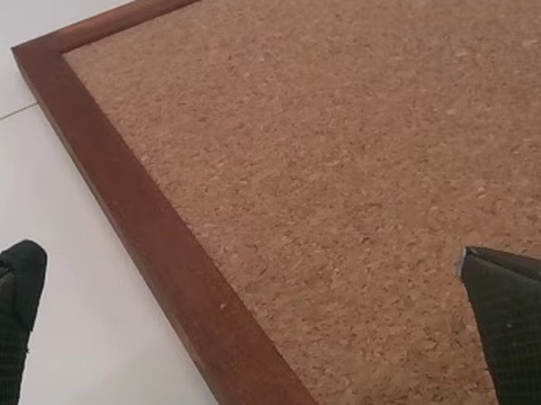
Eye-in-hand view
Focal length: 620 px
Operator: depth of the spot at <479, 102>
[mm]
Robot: 212 millimeters from the camera.
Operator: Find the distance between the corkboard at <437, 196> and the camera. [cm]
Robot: Roughly 18.1 centimeters from the viewpoint.
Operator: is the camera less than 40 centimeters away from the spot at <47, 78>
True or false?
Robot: True
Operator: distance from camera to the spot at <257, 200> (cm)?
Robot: It's 18.5 centimeters away.
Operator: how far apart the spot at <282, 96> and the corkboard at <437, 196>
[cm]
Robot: I get 7.0 centimeters.
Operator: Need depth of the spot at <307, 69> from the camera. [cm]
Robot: The camera is 23.4 centimeters from the spot at <307, 69>.
